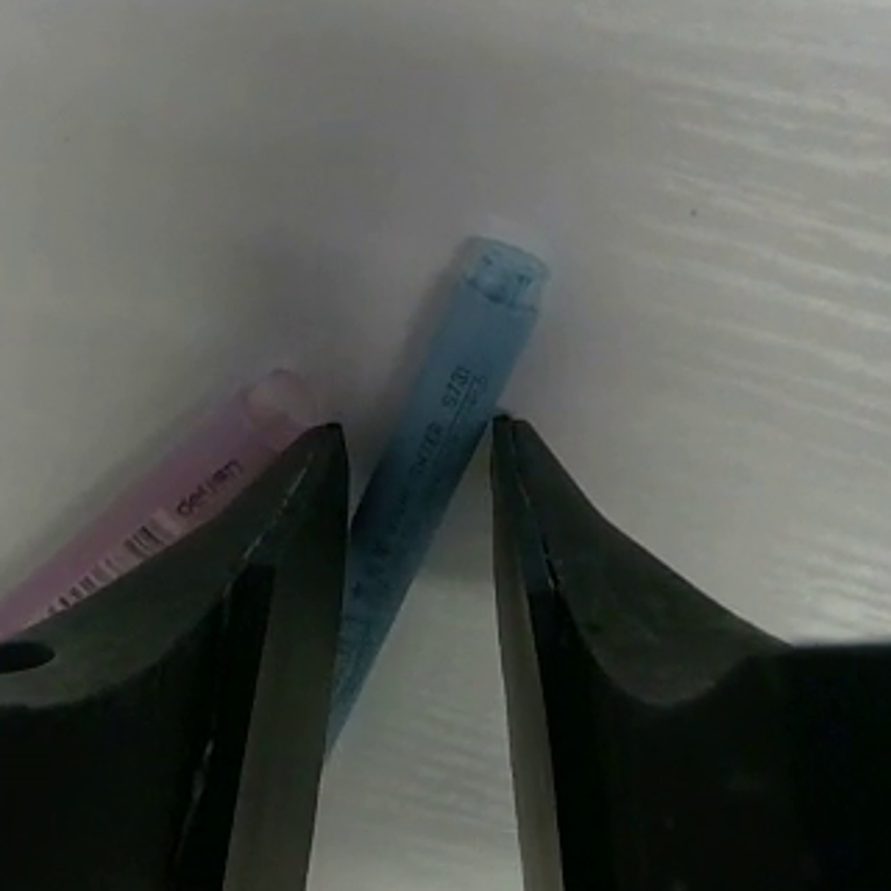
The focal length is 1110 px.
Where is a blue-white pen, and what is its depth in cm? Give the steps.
Position in the image: (480, 341)
Edges: (375, 472), (446, 503)
Apparent span = sqrt((446 - 375)^2 + (503 - 472)^2) = 77 px
True span ≈ 1.0 cm
Distance = focal length * true span / apparent span = 1110 * 1.0 / 77 = 14.4 cm
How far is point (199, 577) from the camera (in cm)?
9.2
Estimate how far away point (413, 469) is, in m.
0.15
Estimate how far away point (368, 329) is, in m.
0.15
